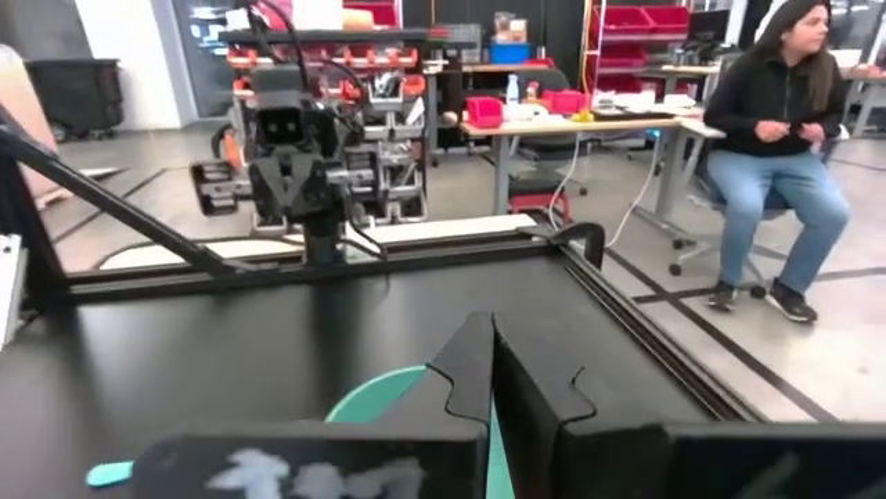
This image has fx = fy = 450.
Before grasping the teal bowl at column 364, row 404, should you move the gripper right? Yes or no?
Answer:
No
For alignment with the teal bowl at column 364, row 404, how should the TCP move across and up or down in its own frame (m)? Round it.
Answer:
left by 0.07 / down by 0.17
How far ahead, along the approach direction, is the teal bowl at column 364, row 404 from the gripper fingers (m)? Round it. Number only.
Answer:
0.18
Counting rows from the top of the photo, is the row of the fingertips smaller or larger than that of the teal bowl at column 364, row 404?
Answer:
Smaller
